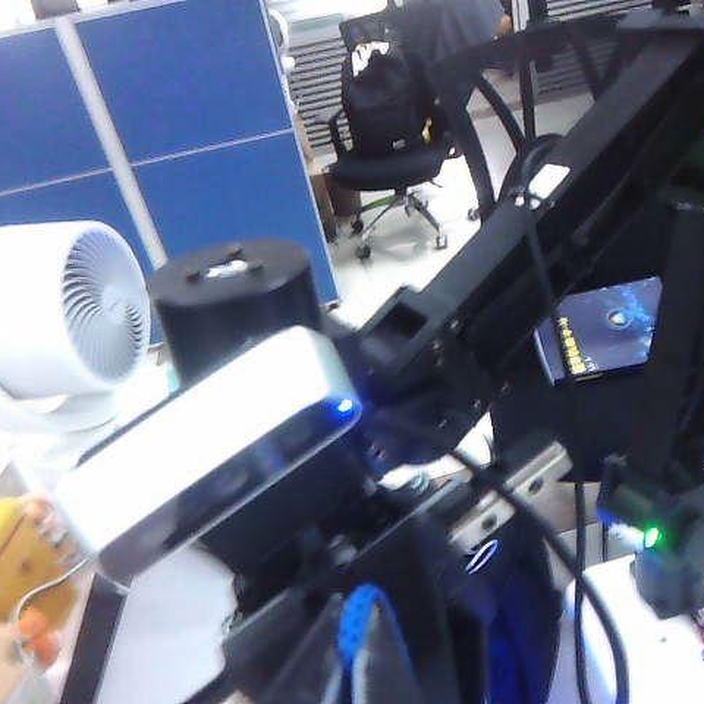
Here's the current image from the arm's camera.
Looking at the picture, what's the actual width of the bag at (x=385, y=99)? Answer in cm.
Just about 32.3 centimeters.

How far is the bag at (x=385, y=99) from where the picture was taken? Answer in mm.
Somewhere near 2576 millimeters.

